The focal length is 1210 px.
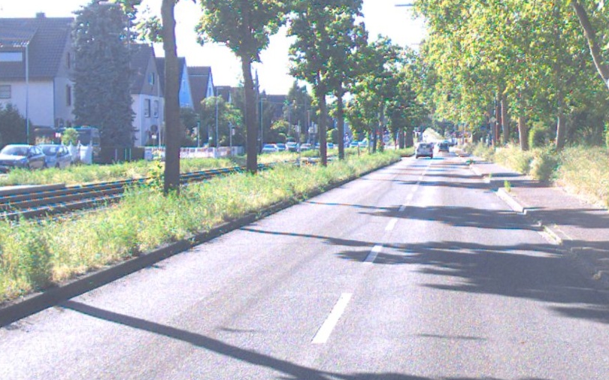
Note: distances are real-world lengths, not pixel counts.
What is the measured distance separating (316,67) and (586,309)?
4082 centimetres

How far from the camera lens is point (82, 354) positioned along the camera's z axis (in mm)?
9052

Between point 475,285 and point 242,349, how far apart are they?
4129mm

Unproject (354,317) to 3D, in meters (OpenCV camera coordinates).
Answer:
(0.44, 1.05, 10.62)

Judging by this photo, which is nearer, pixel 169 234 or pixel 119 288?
pixel 119 288

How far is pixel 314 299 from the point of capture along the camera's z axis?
11789mm

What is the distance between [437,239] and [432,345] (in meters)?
9.48

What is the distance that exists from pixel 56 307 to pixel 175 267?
348cm

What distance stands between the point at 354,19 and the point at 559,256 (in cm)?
3942

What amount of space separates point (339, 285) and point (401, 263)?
7.16 ft

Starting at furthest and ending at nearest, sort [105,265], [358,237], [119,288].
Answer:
1. [358,237]
2. [105,265]
3. [119,288]

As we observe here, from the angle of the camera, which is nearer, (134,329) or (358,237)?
(134,329)

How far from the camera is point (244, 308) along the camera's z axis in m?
11.2

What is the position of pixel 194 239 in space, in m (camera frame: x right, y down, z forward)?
(-1.58, 0.68, 18.11)

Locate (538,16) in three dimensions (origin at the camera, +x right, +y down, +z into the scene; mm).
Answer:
(7458, -5288, 38238)

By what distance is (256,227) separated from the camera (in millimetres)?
21597

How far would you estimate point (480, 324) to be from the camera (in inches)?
397

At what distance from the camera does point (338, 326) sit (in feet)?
33.1

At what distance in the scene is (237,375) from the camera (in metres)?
8.08

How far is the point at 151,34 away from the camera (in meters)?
23.9

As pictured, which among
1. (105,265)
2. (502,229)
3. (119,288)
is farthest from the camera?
(502,229)

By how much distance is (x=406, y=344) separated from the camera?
362 inches
